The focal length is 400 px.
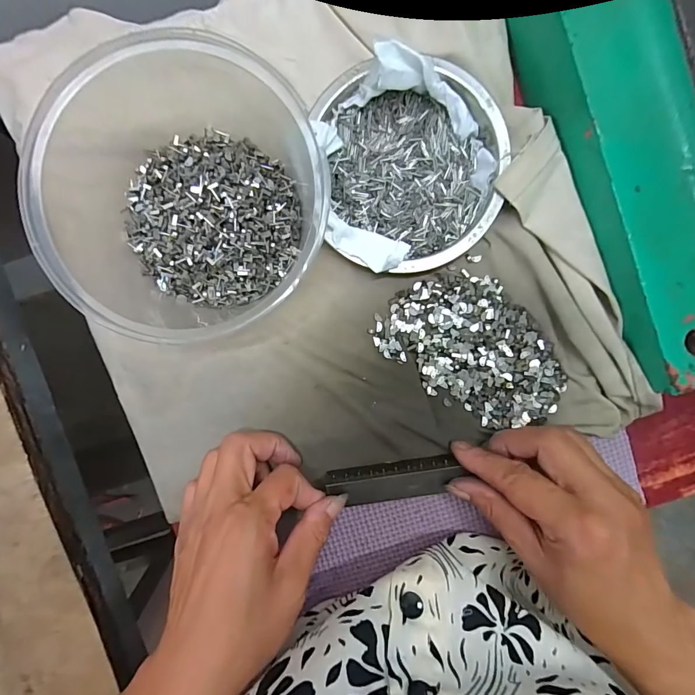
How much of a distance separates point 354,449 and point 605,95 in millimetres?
244

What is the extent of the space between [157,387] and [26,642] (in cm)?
16.6

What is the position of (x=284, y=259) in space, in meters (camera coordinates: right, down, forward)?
(-0.040, -0.056, 0.254)

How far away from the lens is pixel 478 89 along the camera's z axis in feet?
0.75

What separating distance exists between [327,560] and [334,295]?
0.576ft

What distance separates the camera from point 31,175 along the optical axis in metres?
0.19

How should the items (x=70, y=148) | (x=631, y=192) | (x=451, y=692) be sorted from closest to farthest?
(x=451, y=692), (x=631, y=192), (x=70, y=148)

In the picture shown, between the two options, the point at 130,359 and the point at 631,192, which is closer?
the point at 631,192

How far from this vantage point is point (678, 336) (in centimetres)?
21.7

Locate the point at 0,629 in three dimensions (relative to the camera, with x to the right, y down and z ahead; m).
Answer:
(-0.204, 0.166, 0.236)

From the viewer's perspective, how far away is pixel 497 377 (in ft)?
0.84

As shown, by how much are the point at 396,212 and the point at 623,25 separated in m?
0.14

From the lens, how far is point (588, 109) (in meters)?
0.21

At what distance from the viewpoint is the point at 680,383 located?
218mm

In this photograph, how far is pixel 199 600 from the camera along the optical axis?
0.19 meters

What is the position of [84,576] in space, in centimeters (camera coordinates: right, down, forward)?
(-16.0, 14.0, 24.4)

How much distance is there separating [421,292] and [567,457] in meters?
0.12

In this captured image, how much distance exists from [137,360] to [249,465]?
105 millimetres

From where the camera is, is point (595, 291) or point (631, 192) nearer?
point (631, 192)

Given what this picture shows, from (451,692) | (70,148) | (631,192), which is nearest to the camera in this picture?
(451,692)

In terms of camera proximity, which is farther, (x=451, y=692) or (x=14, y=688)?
(x=14, y=688)

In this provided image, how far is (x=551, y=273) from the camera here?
0.791 feet

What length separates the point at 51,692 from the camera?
244 millimetres
